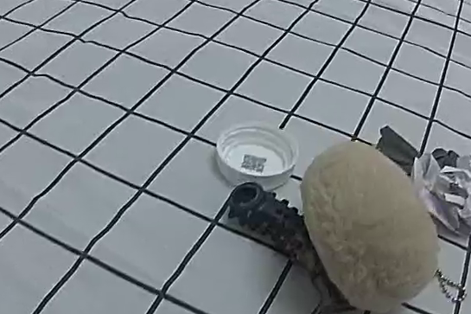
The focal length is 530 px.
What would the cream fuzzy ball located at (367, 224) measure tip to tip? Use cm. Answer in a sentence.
Tip to tip, the cream fuzzy ball located at (367, 224) measures about 6.2 cm.
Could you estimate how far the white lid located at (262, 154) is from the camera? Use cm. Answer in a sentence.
From the lens, the white lid located at (262, 154) is about 27.6 cm away.
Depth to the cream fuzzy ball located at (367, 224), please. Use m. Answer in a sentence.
In this image, the depth of the cream fuzzy ball located at (367, 224) is roughly 0.176 m.
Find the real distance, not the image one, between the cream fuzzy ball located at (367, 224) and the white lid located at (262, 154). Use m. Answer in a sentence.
Measured in 3D, the distance from the cream fuzzy ball located at (367, 224) to the white lid located at (262, 154) is 0.108 m.
